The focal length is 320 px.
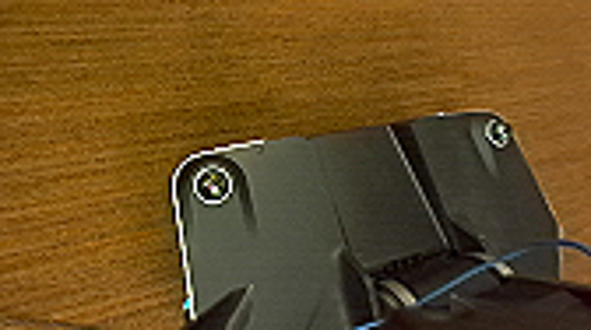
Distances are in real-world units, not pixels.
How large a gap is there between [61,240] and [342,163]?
1.921 ft

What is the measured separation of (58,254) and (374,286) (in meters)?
0.624

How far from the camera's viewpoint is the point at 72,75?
73.7cm

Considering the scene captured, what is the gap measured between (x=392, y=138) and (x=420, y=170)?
0.086 m

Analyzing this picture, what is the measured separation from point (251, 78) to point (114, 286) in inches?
21.70

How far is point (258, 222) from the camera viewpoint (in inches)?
17.96

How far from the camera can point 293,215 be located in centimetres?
47.1

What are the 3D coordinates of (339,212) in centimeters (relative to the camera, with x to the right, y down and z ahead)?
(7.2, 7.7, 52.1)

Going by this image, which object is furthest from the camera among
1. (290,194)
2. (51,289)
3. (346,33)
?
(346,33)

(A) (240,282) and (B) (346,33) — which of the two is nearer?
(A) (240,282)

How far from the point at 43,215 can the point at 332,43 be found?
0.795 meters

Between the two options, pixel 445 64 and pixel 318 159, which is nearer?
pixel 318 159

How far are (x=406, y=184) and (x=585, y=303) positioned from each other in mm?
303

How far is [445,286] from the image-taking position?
381 millimetres

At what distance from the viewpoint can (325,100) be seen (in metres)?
0.751

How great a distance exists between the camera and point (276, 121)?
0.717 m

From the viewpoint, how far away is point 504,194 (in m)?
0.585

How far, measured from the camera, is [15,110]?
0.689m

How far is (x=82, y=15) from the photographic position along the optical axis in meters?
0.762

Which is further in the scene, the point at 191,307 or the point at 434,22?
the point at 434,22

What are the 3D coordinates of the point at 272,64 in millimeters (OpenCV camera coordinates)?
(-59, -259, 823)

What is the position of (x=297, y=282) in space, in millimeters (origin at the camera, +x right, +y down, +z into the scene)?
(3, 163, 442)

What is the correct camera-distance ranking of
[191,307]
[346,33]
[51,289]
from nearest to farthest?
[191,307]
[51,289]
[346,33]
